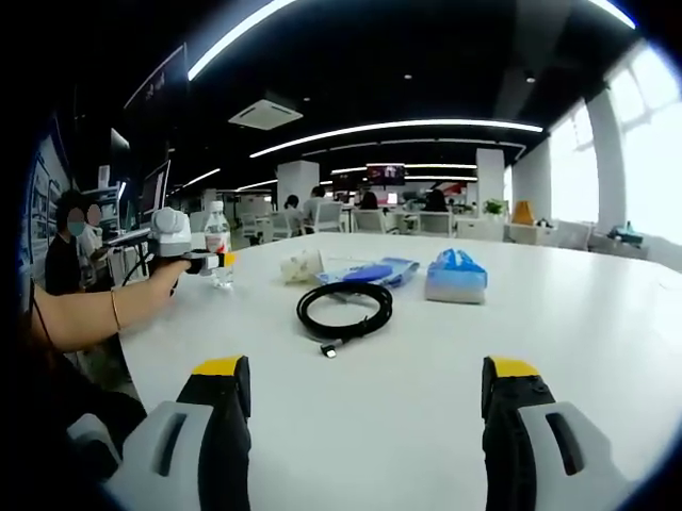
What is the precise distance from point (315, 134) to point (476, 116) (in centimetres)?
314.0

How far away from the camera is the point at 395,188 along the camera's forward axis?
5.213m

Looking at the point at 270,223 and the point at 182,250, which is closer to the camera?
the point at 182,250

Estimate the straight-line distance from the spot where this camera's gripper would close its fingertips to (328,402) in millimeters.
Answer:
78

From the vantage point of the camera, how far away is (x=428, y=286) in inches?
13.98

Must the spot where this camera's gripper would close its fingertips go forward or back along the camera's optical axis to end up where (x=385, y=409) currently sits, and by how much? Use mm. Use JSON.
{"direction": "forward", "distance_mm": 22}

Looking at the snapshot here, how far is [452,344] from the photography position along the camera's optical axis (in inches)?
9.16

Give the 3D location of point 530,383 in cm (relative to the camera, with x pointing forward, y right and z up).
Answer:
(6.4, 7.4, -5.3)

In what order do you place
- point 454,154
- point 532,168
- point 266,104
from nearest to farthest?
point 266,104 → point 532,168 → point 454,154

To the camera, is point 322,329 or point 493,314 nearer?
point 322,329

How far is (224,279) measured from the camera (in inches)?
16.75

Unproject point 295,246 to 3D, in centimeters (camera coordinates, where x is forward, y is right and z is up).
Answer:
(89.3, -25.3, 5.4)

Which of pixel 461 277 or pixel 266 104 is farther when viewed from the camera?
pixel 266 104

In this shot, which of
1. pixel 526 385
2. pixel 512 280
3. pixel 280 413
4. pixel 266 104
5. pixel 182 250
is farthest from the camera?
pixel 266 104

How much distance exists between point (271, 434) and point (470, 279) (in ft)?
1.087

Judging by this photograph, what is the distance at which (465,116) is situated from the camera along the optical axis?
323.5cm

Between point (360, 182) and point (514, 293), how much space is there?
17.463 ft

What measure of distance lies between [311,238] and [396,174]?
465.7cm

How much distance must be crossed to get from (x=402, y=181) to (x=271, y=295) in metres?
5.247

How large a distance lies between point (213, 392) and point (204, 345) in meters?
0.210

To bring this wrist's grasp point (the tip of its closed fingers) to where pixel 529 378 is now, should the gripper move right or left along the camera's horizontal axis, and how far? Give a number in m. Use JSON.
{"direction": "right", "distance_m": 0.065}

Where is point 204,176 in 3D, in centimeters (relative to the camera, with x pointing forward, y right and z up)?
(427.2, -374.7, 203.5)

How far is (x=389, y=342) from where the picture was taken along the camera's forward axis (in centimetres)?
24.7

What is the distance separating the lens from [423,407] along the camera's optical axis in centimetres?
14.8

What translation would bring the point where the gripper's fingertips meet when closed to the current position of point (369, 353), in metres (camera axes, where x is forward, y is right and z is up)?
(0.098, 0.001, -0.046)

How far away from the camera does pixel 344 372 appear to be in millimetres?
198

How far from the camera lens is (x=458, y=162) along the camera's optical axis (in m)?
4.729
